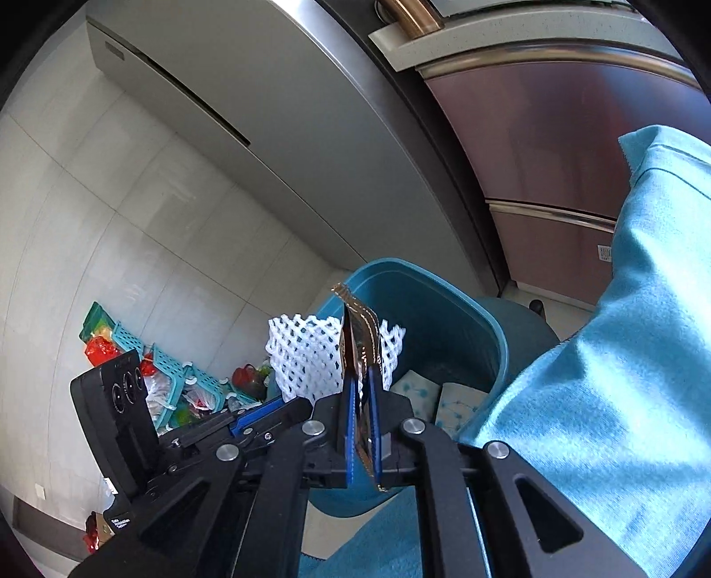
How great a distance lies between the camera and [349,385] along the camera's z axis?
0.358 feet

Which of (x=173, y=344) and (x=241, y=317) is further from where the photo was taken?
(x=241, y=317)

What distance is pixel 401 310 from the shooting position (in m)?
0.320

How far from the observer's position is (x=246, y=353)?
51.72 inches

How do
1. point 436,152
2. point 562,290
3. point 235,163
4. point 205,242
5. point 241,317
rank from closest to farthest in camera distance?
point 436,152 < point 562,290 < point 235,163 < point 205,242 < point 241,317

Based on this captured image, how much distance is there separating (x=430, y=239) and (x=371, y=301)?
436 millimetres

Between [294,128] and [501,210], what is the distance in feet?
1.639

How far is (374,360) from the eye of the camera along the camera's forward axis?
0.124 m

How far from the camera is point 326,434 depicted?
0.079 metres

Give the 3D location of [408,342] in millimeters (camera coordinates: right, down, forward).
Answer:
(68, 46, 357)

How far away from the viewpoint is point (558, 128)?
0.263m

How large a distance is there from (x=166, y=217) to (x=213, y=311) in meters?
0.483

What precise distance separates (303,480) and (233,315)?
129.0 cm

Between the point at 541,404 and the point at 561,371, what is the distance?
16 mm

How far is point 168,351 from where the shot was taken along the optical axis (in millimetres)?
1033

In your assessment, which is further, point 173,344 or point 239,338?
point 239,338

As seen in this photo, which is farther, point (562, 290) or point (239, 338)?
point (239, 338)

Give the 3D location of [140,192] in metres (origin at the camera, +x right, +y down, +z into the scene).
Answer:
(-0.886, -0.471, 0.782)

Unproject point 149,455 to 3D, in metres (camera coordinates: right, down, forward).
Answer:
(-0.120, 0.085, 0.106)

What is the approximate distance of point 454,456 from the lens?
0.212 ft

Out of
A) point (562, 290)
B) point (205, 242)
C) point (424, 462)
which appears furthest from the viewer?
point (205, 242)

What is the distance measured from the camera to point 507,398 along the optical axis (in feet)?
0.328

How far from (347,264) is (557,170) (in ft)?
3.421
